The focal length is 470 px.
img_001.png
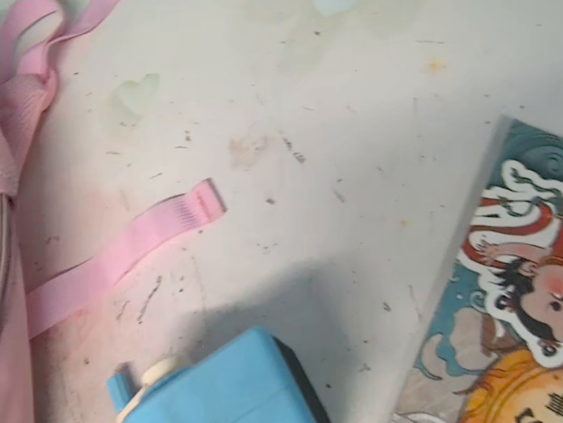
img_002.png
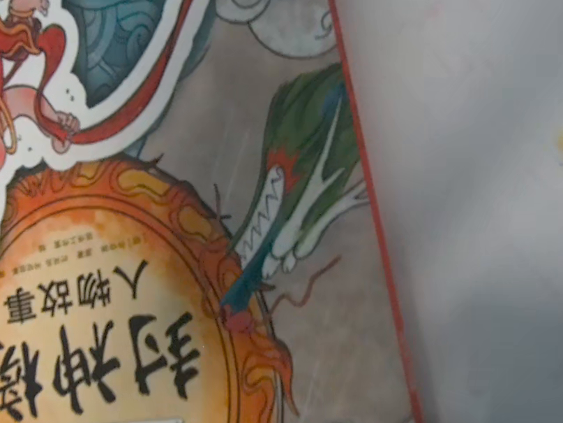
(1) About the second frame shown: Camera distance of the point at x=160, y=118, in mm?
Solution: 129 millimeters or so.
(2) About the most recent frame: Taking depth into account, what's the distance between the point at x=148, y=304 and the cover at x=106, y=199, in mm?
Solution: Somewhere around 31 millimeters.
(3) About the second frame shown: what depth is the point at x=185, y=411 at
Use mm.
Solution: 126 millimeters or so.
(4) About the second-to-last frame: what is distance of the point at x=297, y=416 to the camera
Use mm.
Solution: Estimated at 193 millimeters.
